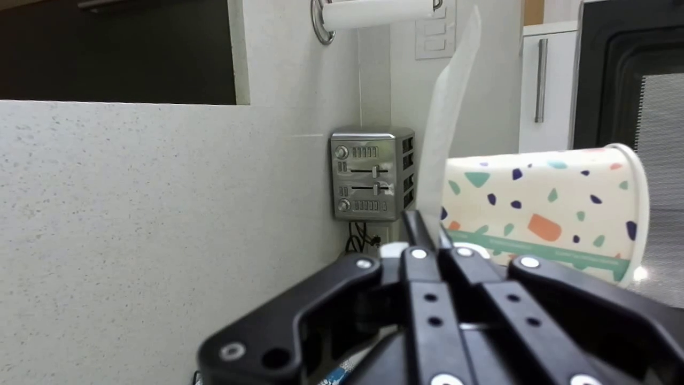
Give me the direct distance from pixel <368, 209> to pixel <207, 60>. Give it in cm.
56.3 centimeters

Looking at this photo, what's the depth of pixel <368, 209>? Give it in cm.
110.6 centimeters

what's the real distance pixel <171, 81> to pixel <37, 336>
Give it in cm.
56.4 centimeters

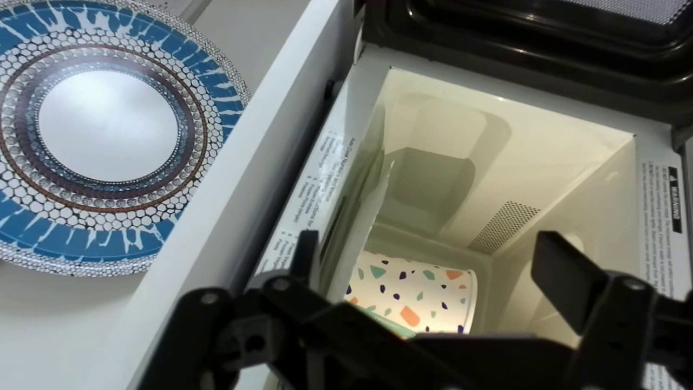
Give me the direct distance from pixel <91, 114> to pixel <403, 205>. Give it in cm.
46.3 centimeters

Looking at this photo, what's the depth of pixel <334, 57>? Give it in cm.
33.5 centimeters

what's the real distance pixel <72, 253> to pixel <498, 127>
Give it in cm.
52.8 centimeters

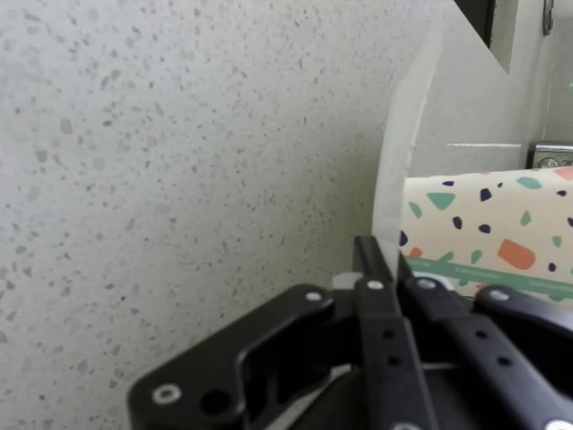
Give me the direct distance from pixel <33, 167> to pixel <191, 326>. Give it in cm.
8.6 centimeters

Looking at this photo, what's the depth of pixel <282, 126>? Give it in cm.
21.0 centimeters

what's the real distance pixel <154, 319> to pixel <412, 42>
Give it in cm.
28.2 centimeters

